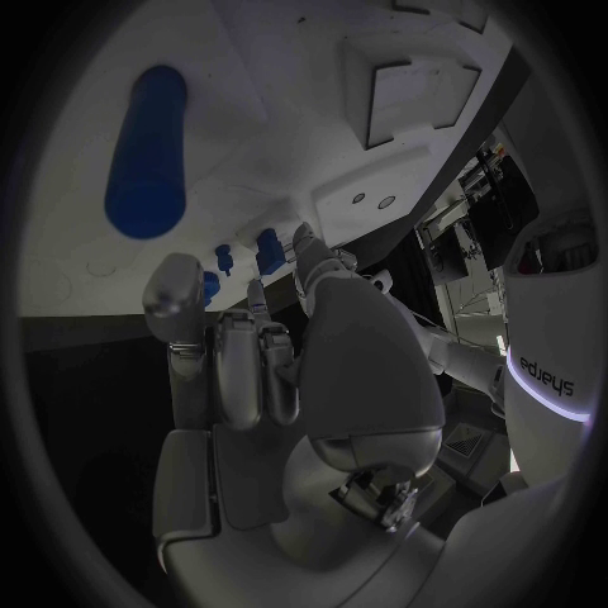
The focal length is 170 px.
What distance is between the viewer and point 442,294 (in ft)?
7.767

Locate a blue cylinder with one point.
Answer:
[146,152]

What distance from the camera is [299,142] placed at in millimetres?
78

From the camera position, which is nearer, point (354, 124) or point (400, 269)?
point (354, 124)

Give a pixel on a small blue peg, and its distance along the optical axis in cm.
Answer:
(270, 248), 13.0 cm

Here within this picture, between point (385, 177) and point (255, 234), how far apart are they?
11.9 cm

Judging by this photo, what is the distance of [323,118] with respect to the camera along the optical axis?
0.222 feet

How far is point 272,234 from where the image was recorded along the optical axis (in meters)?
0.133

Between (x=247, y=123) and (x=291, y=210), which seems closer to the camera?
(x=247, y=123)

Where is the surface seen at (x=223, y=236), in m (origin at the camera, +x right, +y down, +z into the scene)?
(-0.063, -0.044, 0.129)

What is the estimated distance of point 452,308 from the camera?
230.9 centimetres

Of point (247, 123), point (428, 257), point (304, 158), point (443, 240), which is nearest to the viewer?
point (247, 123)

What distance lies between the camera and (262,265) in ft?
0.442

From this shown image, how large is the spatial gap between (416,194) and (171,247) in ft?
0.899

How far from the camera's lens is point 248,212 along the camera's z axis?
0.117 meters

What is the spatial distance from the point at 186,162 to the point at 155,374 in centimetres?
72.9

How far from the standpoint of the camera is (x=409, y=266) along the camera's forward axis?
4.021ft

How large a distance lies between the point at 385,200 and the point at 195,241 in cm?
18.8

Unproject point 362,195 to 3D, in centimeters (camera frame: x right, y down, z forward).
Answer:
(5.8, -7.9, 13.9)
